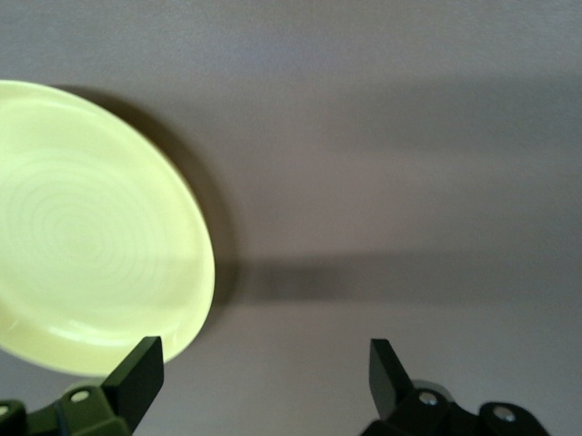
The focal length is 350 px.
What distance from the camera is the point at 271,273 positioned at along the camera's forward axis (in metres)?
0.210

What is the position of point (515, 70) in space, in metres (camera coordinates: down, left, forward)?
(-0.067, -0.100, 0.157)

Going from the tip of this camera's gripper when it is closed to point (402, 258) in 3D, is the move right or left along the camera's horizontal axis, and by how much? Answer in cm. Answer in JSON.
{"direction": "right", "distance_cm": 7.2}

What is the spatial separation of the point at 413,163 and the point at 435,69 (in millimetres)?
44

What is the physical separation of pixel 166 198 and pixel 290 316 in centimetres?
10.3

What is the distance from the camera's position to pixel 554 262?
188mm

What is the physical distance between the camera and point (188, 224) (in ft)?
0.656

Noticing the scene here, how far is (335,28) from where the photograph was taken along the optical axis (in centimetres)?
15.8

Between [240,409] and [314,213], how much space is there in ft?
0.533

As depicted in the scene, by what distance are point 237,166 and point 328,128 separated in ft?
0.170

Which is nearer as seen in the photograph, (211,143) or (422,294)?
(211,143)

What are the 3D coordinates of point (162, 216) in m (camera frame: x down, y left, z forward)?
(-0.002, 0.075, 0.200)

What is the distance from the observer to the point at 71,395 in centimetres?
10.4

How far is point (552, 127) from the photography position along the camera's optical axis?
16.4 cm

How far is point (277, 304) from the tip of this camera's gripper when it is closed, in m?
0.055

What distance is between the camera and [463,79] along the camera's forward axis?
0.526 feet

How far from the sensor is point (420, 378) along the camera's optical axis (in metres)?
0.227

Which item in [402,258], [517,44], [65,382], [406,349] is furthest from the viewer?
[65,382]

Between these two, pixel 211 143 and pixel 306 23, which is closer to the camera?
pixel 306 23

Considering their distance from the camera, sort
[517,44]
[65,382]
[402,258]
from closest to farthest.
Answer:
[517,44]
[402,258]
[65,382]

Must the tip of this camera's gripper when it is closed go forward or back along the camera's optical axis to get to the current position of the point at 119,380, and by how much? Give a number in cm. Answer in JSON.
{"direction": "back", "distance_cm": 4.8}

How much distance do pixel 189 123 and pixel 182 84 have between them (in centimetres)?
1.9

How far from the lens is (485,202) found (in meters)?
0.180

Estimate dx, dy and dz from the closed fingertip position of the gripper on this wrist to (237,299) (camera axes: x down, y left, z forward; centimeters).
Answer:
(-1.0, 2.4, 5.6)

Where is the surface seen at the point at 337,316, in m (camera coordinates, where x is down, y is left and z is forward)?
(0.060, -0.027, 0.216)

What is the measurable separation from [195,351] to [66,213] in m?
0.120

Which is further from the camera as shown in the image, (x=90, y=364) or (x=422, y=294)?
(x=90, y=364)
